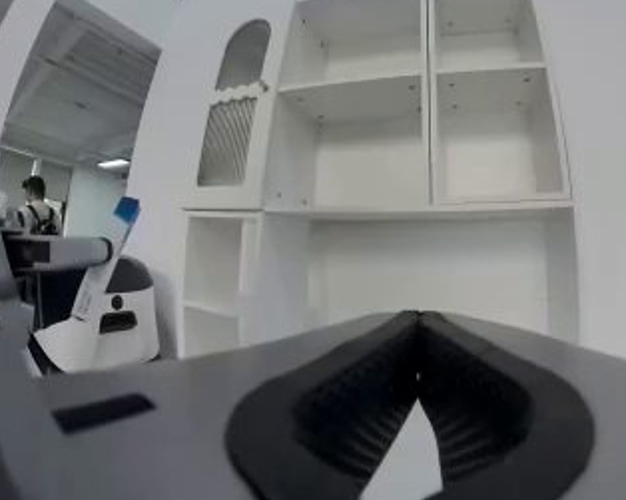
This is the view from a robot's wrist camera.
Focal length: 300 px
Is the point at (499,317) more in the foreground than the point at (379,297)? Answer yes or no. yes
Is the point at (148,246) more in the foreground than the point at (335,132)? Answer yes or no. no
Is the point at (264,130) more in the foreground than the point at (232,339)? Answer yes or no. yes
